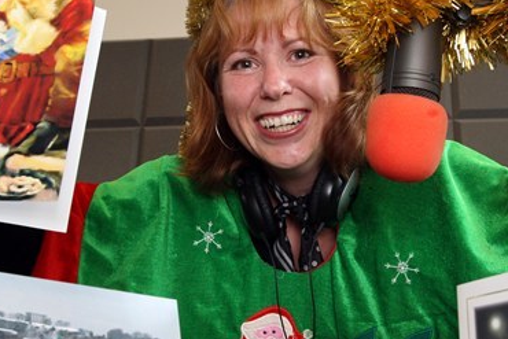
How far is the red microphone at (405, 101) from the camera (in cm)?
47.7
